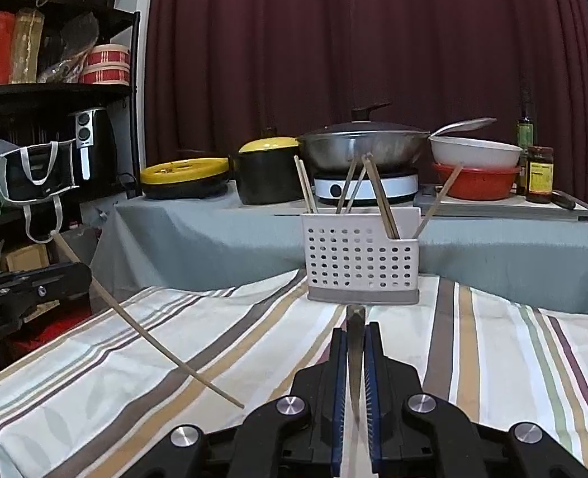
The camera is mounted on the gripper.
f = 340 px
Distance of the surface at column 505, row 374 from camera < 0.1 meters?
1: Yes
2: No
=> 2
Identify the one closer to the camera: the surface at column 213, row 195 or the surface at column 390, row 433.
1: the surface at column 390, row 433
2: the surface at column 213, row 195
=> 1
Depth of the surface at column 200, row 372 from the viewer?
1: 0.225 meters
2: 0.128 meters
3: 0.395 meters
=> 3
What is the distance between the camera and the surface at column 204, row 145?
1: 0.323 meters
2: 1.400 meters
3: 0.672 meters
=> 2
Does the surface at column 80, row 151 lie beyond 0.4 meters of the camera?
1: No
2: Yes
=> 2
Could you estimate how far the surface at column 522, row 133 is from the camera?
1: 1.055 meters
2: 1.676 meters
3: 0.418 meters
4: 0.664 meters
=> 4
